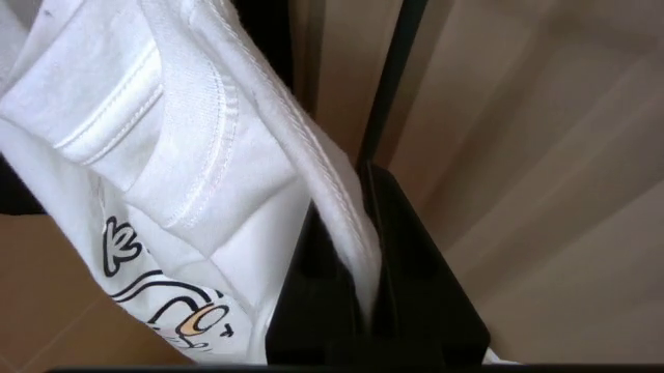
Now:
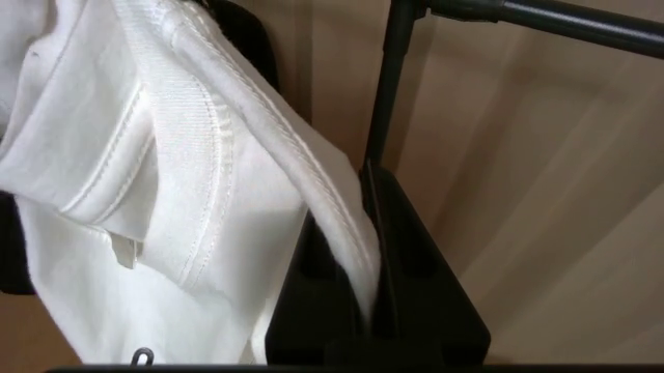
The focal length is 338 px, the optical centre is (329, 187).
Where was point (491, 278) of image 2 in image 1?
[486, 247]
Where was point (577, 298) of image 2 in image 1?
[569, 275]
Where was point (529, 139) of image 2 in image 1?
[551, 104]
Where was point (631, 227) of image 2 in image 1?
[641, 208]
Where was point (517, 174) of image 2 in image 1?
[530, 142]
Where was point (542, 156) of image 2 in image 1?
[561, 125]
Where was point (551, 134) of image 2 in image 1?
[576, 100]
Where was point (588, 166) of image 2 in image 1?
[609, 139]
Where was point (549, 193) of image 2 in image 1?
[561, 165]
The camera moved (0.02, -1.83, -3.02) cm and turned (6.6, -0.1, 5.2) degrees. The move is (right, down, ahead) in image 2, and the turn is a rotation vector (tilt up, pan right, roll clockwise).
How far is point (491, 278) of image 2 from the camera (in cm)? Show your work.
Match in image 1: (486, 247)
Lens distortion: small
Without the rotation = (486, 247) rotated by (-6.6, 0.1, -5.2) degrees = (497, 273)
Parallax in x = 497 − 491 = 6 px, too small to triangulate
Estimated depth ≈ 81.7 cm
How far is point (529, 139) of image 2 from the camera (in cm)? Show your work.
Match in image 1: (551, 104)
Lens distortion: small
Without the rotation = (551, 104) rotated by (-6.6, 0.1, -5.2) degrees = (540, 125)
Parallax in y = 125 − 139 = -14 px
Pixels from centre = 125 − 187 = -62 px
Depth = (focal length × move down − pixels from centre × move ahead) / parallax = (338 × (-1.83) − (-62) × (-3.02)) / (-14) = (-618.54 − 187.24) / (-14) = -805.78 / (-14) = 57.6 cm
